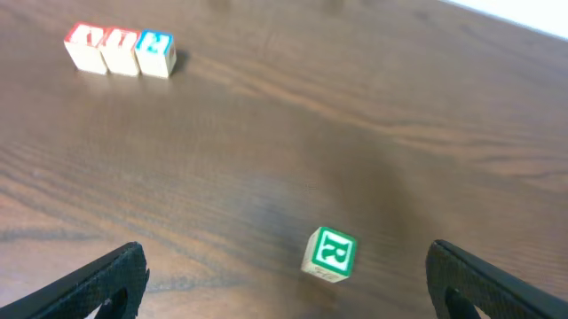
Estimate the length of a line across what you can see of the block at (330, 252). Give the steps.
Real size ~ 3.8 cm
Opposite edges: (323, 279), (337, 231)
Apparent size = sqrt((337 - 323)**2 + (279 - 231)**2) = 50 px
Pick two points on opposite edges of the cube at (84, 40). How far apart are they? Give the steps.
Real size ~ 4.5 cm
Opposite edges: (83, 22), (86, 70)
Apparent size = sqrt((86 - 83)**2 + (70 - 22)**2) = 48 px
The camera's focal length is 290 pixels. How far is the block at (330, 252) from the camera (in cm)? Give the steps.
Depth = focal length * real size / apparent size = 290 * 3.8 / 50 = 22.0 cm
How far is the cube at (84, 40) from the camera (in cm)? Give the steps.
Depth = focal length * real size / apparent size = 290 * 4.5 / 48 = 27.2 cm
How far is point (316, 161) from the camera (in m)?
0.283
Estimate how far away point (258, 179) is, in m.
0.262
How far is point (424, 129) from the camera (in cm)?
33.2
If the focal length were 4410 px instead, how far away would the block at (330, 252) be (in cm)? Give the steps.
Depth = focal length * real size / apparent size = 4410 * 3.8 / 50 = 335.2 cm
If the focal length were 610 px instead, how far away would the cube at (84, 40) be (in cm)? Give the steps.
Depth = focal length * real size / apparent size = 610 * 4.5 / 48 = 57.2 cm
